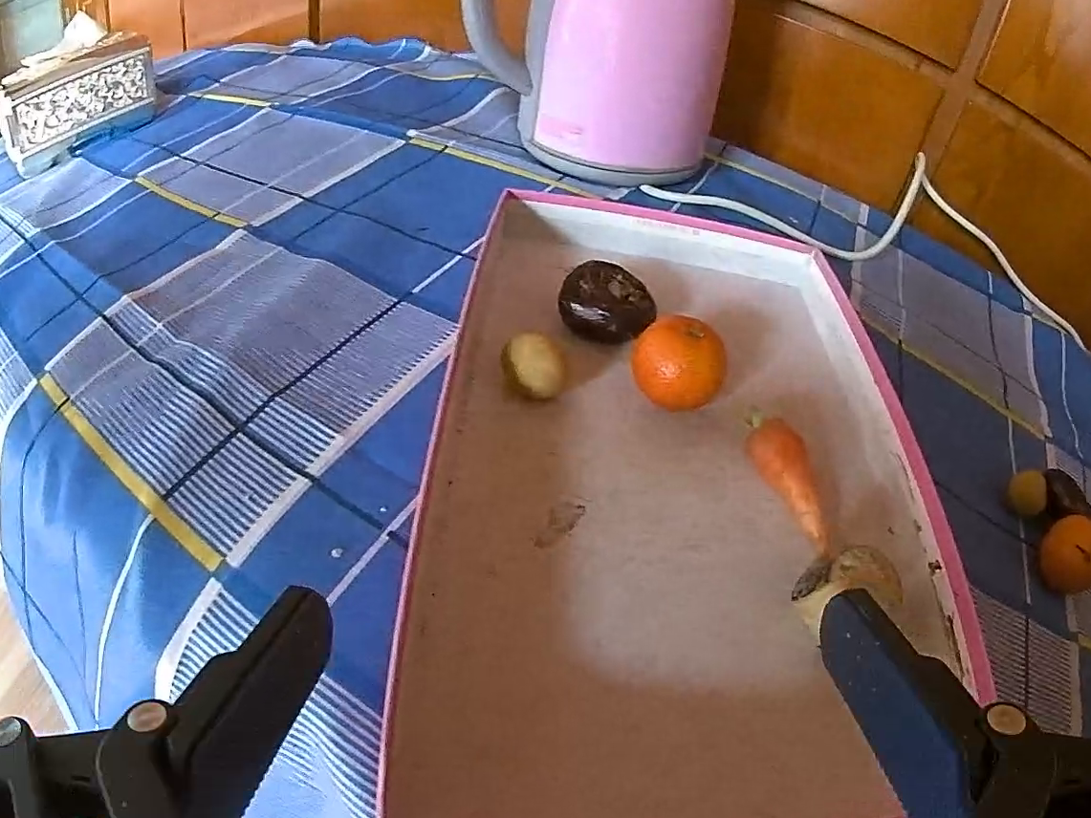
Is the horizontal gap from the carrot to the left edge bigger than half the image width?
yes
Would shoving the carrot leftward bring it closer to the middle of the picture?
yes
